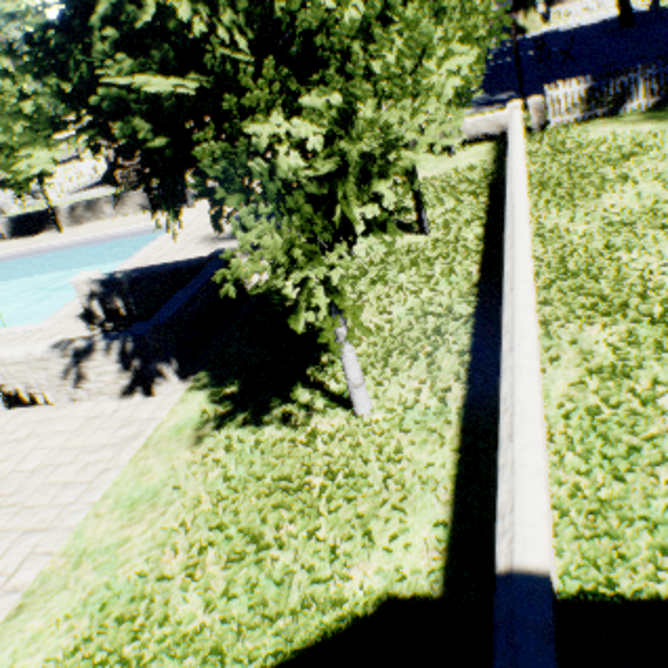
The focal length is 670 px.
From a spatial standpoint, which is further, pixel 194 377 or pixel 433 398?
pixel 194 377

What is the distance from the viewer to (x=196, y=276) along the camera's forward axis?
11.8 metres

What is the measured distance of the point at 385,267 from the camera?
12639 millimetres

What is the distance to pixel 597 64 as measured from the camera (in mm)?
29149

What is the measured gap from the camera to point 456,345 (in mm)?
9334

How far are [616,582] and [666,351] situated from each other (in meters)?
3.53

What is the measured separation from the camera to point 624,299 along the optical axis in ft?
30.0

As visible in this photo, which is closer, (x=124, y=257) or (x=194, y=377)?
(x=194, y=377)

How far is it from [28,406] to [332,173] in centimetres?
743

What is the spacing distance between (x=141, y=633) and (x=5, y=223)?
23.9 metres

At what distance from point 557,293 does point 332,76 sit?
5.64 m

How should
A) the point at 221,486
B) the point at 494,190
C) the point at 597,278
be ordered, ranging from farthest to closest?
1. the point at 494,190
2. the point at 597,278
3. the point at 221,486

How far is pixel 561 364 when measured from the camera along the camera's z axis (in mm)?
8242

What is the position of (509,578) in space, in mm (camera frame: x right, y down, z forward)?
(1146, 1582, 4610)

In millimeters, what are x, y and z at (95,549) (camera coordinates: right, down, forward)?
(-2536, 2243, 7402)

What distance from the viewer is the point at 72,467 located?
9057 mm

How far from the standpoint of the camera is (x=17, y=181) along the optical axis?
75.0 feet

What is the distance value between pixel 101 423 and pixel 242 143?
549 cm

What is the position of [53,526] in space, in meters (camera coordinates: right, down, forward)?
(-3.22, 2.16, 7.98)

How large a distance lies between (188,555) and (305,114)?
4.46 meters

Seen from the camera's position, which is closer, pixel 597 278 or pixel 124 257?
pixel 597 278

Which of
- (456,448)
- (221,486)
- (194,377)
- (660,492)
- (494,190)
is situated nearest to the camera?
(660,492)

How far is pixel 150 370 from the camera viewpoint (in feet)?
33.2
